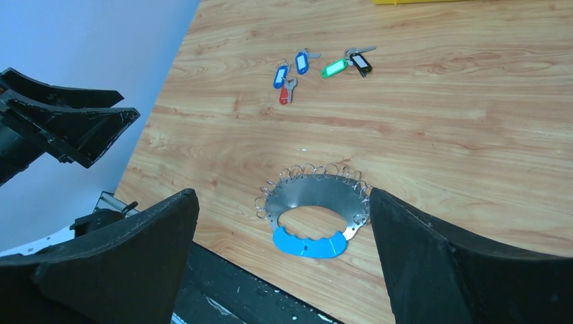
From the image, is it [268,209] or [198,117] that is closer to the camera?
[268,209]

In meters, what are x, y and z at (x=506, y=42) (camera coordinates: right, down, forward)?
(0.283, -0.150, 0.364)

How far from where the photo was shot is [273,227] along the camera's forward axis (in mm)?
455

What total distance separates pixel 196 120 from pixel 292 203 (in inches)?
13.36

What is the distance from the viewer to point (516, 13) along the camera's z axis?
36.9 centimetres

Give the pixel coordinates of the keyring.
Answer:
(307,196)

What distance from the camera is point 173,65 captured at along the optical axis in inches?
31.78

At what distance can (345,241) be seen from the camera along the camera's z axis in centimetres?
38.6

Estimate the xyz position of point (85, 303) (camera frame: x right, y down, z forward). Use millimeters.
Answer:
(-46, 33, 66)

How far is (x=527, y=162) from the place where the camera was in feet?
1.024

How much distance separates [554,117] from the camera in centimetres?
31.2

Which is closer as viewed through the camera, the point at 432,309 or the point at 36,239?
the point at 432,309

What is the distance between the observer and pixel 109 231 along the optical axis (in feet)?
0.302

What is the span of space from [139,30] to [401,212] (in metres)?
0.882

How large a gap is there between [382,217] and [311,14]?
54.8 cm

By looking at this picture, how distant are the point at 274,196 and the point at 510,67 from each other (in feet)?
1.187

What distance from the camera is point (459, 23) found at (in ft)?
1.330

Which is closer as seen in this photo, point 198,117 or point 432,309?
point 432,309
